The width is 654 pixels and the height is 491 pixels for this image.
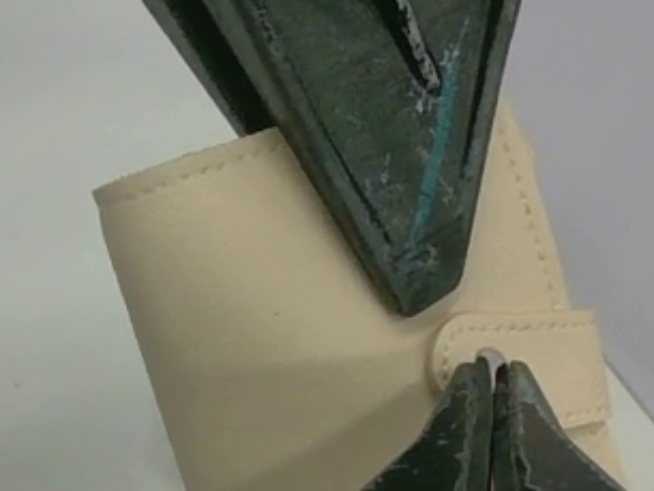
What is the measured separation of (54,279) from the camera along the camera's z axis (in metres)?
0.510

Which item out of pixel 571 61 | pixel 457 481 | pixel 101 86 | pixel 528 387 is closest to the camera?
pixel 457 481

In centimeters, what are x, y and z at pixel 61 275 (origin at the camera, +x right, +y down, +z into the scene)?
(-13.4, 1.6, 51.3)

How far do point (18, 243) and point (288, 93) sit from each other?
403 mm

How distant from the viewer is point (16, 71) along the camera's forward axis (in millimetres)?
594

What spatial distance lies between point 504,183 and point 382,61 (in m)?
0.031

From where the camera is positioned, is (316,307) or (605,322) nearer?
(316,307)

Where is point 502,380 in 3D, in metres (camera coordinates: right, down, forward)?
(0.025, 0.019, 0.131)

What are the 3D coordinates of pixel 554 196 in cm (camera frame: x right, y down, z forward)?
(19.2, -4.2, 76.4)

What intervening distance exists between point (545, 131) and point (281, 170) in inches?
25.29

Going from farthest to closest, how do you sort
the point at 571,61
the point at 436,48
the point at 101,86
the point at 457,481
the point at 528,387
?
the point at 571,61
the point at 101,86
the point at 436,48
the point at 528,387
the point at 457,481

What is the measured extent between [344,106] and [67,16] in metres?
0.552

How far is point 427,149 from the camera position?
5.81 inches

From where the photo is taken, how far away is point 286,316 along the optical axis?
151 mm

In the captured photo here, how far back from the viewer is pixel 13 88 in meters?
0.584

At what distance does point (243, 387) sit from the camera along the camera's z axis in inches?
6.00

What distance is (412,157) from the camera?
0.147 m

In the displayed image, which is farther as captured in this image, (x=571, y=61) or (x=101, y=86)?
(x=571, y=61)

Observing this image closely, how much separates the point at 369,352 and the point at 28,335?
0.360 meters

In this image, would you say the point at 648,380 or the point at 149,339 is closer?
the point at 149,339

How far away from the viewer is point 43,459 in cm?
44.1

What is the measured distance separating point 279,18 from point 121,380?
377 mm

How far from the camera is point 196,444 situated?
0.156m
